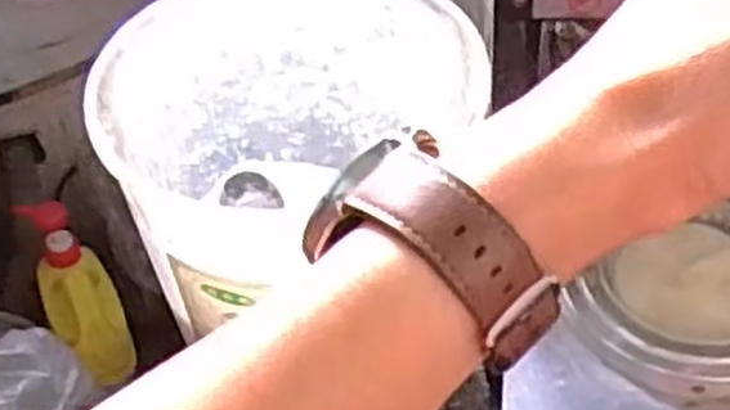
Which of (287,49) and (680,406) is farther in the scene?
(287,49)

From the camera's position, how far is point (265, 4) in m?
0.628

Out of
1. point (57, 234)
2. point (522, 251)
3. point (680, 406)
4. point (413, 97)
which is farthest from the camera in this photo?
point (57, 234)

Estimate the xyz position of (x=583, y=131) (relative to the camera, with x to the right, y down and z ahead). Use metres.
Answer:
(0.052, -0.017, 0.246)

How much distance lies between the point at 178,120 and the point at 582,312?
294 millimetres

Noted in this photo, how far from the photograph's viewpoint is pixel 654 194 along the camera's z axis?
247mm

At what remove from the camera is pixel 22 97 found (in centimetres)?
102.4

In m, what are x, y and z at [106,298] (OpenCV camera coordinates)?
(-0.241, 0.088, 0.951)

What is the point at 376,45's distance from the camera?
2.121 feet

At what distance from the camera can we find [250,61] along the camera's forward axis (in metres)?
0.656

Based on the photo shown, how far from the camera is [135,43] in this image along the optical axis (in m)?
0.592

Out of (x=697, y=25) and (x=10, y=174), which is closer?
(x=697, y=25)

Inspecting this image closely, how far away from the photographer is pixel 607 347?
48.0cm

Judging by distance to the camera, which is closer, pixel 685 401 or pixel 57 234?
pixel 685 401

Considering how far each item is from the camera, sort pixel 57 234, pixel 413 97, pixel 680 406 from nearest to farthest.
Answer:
1. pixel 680 406
2. pixel 413 97
3. pixel 57 234

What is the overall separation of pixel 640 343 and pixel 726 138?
0.839 feet

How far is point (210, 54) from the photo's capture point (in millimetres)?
639

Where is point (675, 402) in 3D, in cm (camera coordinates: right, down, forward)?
(13.9, 8.9, 46.1)

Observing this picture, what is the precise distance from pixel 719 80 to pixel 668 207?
0.032 meters

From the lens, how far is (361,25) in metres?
0.643

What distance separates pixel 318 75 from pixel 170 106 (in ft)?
0.328

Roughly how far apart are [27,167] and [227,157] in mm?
462

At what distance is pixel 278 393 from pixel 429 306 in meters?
0.040
